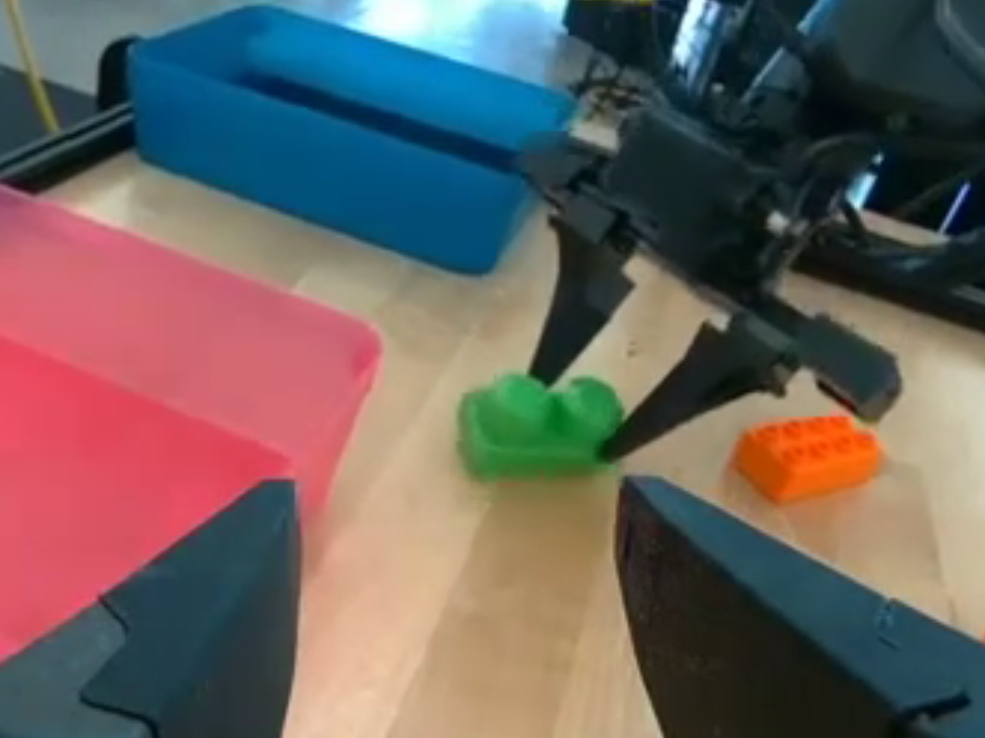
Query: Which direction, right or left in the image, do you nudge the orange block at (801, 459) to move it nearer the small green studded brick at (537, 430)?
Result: left
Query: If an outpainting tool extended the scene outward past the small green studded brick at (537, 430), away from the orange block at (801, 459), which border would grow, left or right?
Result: left
